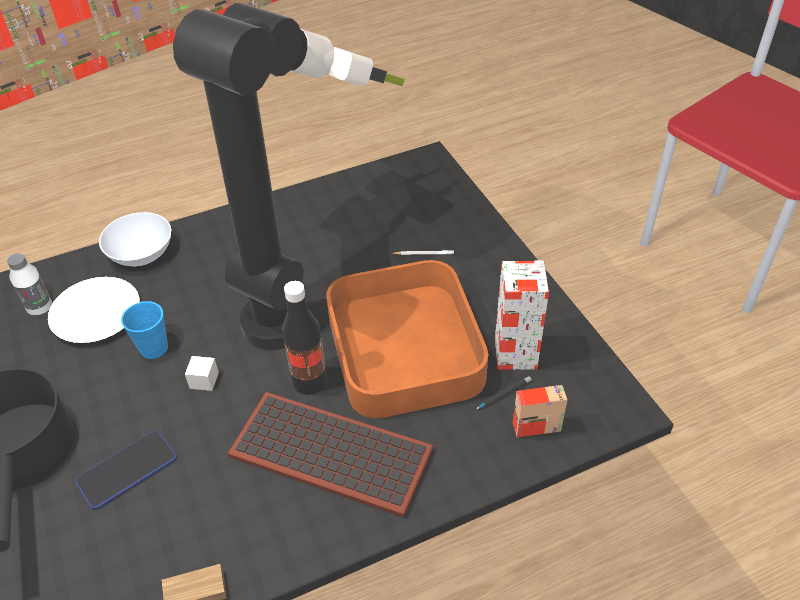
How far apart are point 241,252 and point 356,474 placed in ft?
1.321

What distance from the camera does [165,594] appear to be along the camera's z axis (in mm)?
1162

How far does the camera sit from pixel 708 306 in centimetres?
248.9

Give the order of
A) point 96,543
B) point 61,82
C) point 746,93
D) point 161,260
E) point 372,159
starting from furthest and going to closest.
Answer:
point 61,82, point 372,159, point 746,93, point 161,260, point 96,543

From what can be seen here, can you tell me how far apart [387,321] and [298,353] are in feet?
0.777

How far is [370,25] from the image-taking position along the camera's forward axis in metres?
3.664

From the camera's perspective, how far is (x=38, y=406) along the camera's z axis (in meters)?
1.411

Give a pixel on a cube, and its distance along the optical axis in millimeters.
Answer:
(201, 373), 1405 millimeters

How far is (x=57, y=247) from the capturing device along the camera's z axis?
2.734 metres

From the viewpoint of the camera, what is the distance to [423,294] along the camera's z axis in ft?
5.144

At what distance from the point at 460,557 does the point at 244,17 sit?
4.265 feet

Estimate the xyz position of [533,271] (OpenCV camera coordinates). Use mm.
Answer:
(213, -45, 1332)

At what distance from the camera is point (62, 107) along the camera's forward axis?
328.7 centimetres

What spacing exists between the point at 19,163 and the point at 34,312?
1732mm

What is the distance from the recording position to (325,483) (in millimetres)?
1285

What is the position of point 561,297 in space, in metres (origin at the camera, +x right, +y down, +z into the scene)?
(0.301, -0.005, 1.558)

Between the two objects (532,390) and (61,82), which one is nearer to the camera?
(532,390)

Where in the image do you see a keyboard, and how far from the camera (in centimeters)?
[333,453], 132.2 centimeters

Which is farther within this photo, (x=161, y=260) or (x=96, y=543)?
(x=161, y=260)
